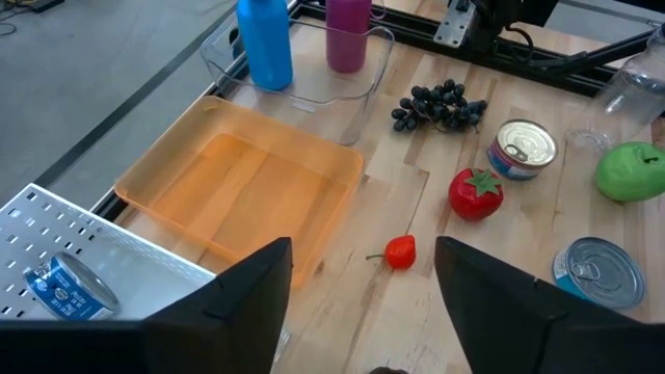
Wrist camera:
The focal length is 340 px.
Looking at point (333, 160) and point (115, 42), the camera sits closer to point (333, 160).
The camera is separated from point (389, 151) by 0.52 metres.
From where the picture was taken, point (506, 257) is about 0.43 metres away.
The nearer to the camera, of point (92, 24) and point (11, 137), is point (11, 137).
